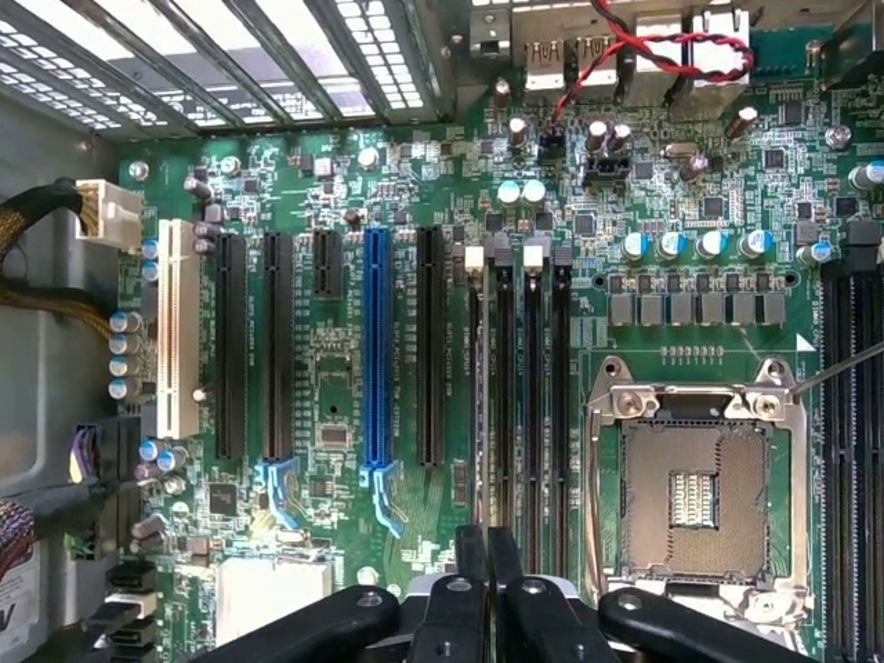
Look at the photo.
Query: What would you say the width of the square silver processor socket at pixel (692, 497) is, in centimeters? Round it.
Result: It's about 5 cm across.
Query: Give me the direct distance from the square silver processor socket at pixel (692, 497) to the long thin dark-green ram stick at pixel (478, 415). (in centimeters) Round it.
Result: approx 8 cm
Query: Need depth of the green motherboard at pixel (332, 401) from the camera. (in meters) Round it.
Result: 0.22 m.
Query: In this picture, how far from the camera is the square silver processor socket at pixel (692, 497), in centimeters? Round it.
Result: Maybe 20 cm.
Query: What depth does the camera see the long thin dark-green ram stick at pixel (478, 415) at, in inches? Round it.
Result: The camera is 8 in from the long thin dark-green ram stick at pixel (478, 415).
